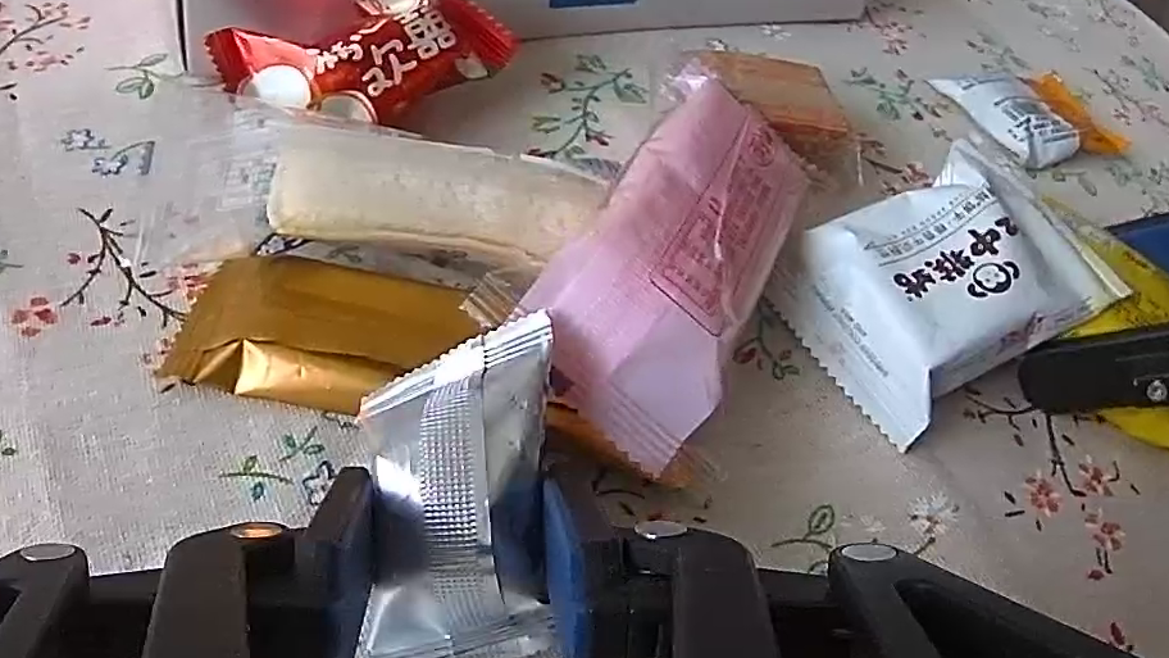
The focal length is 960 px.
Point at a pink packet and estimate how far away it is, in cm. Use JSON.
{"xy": [654, 295], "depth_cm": 16.8}
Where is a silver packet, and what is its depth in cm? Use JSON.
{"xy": [454, 435], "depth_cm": 12.7}
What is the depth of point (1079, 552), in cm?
17.1
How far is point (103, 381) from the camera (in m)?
0.182
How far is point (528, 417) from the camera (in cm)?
12.9
